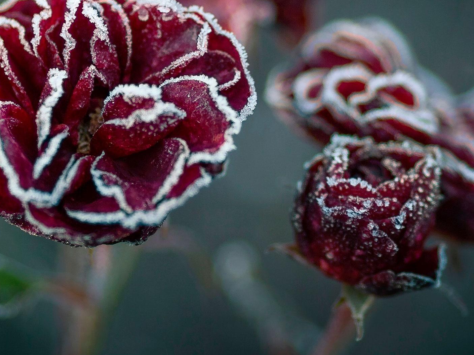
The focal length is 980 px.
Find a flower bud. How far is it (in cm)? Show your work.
Location: (371, 215)
Opposite edges: (342, 135), (398, 293)
Apparent span = √((398 − 342)² + (293 − 135)²) = 168 px
True span ≈ 2.8 cm
Depth = focal length × true span / apparent span = 980 × 2.8 / 168 = 16.3 cm
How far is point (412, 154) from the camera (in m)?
0.17
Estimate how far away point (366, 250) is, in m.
0.16
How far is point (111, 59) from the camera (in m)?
0.16
